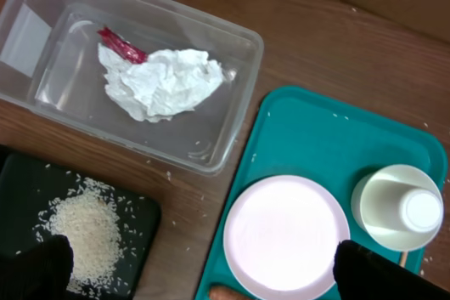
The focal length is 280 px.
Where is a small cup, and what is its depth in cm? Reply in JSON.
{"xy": [396, 203], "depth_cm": 34.6}
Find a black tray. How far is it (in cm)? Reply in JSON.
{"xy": [14, 186], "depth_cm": 41.7}
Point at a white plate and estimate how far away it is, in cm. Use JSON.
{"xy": [285, 228], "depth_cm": 42.0}
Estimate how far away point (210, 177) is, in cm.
42.9
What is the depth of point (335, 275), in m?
0.096
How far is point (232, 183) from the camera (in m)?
0.429
